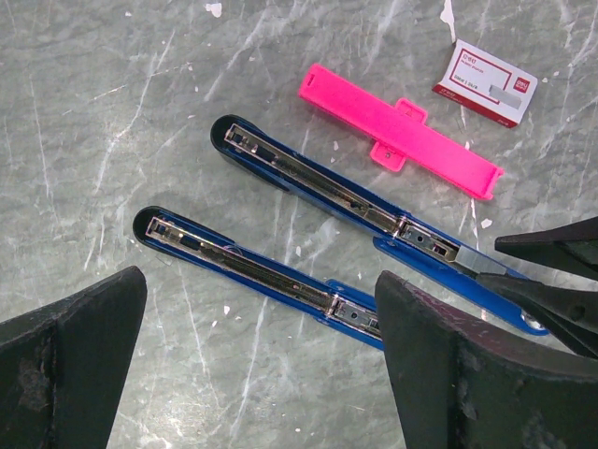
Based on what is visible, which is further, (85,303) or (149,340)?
(149,340)

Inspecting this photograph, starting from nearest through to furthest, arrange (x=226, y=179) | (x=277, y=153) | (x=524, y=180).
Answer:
(x=277, y=153)
(x=226, y=179)
(x=524, y=180)

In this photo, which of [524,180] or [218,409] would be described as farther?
[524,180]

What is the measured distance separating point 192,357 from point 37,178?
0.559ft

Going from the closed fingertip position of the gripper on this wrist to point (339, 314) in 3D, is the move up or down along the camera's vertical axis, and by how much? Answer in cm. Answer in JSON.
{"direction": "down", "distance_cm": 4.2}

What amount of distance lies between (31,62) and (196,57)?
0.392ft

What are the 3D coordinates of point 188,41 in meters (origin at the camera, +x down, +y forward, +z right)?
(-0.135, 0.293, -0.082)

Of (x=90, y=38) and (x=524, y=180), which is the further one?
(x=524, y=180)

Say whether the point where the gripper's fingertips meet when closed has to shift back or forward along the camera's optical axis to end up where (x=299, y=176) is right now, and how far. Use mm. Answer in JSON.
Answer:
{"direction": "forward", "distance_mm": 123}

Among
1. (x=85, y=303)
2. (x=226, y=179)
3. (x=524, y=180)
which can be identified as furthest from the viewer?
(x=524, y=180)

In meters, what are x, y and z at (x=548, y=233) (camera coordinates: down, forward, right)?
(0.005, 0.237, 0.142)

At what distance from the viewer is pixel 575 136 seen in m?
0.324

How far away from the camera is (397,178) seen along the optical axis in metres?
0.307

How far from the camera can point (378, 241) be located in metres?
0.297

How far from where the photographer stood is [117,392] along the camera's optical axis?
0.119 meters

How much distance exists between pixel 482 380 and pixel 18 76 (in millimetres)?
341

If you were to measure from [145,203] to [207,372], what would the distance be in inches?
5.13

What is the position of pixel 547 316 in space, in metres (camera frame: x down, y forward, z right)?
(0.054, 0.241, 0.144)

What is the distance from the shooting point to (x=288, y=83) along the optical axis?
300mm

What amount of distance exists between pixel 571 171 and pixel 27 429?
1.216ft

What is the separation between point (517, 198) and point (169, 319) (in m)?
0.276

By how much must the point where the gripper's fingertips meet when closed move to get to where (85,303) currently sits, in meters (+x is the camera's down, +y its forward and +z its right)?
(0.002, -0.048, -0.040)

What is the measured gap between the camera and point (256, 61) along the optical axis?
0.977 feet

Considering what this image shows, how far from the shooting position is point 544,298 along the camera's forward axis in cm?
21.6

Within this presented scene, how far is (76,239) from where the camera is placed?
279 millimetres

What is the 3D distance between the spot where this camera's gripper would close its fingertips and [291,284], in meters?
0.126

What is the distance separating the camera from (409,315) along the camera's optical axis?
0.113 m
